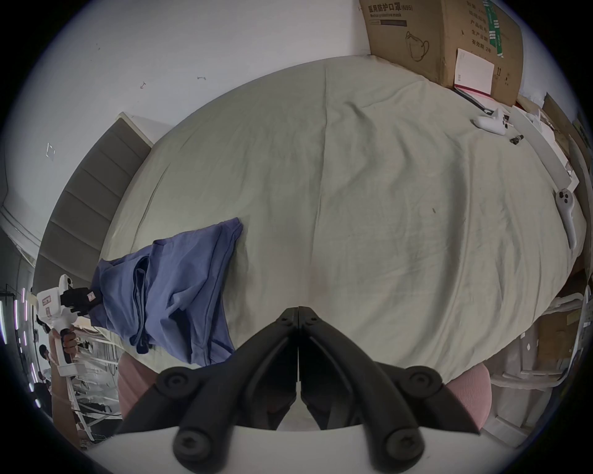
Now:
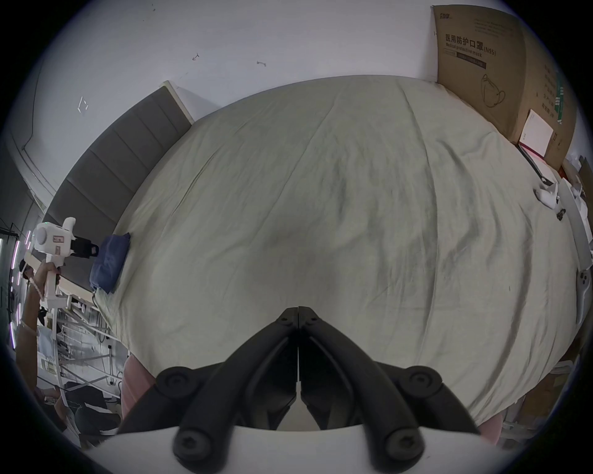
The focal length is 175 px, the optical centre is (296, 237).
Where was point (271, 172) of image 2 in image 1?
[201, 172]
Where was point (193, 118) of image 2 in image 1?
[152, 142]
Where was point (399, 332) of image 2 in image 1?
[286, 268]
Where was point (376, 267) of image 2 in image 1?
[264, 218]
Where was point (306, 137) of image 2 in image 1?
[229, 136]
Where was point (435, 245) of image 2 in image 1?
[320, 187]
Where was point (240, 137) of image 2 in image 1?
[184, 150]
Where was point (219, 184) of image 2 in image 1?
[168, 192]
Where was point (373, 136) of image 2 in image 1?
[280, 117]
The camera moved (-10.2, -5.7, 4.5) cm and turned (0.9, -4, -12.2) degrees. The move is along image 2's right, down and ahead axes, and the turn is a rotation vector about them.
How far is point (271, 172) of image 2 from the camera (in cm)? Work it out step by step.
Same point in image 1: (201, 172)
Lens distortion: too large to triangulate
Estimated depth ≈ 29.0 cm
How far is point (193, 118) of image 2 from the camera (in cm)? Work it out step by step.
Same point in image 1: (152, 142)
Lens distortion: too large to triangulate
Estimated depth ≈ 86.0 cm
